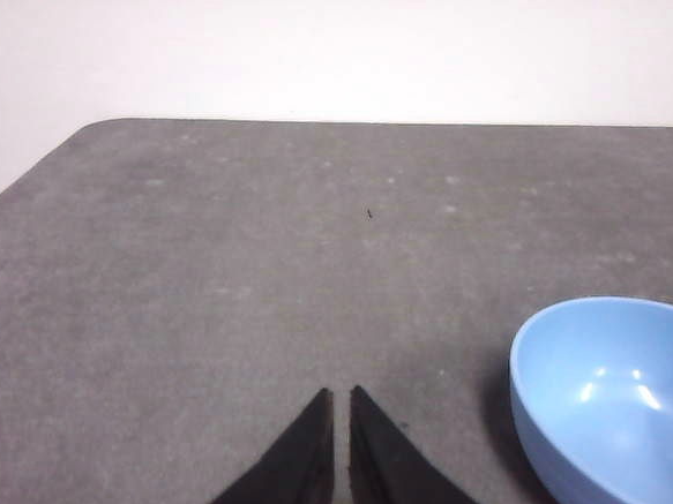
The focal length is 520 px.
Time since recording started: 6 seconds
Operator: Is the bowl at (617, 408) right of the gripper or left of it?
Robot: Right
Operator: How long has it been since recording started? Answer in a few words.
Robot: 6 seconds
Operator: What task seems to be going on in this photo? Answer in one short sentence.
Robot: A gripper is positioned over a mostly empty surface, perhaps about to handle the bowl.
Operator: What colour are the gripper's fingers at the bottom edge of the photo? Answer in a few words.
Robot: Black or dark grey
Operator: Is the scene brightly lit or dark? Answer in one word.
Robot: Bright
Operator: How far vertically does the bowl at (617, 408) sit from the gripper's forward line, in the gripper's own frame? In cm, please. No need to be exact.
Robot: Down 9cm
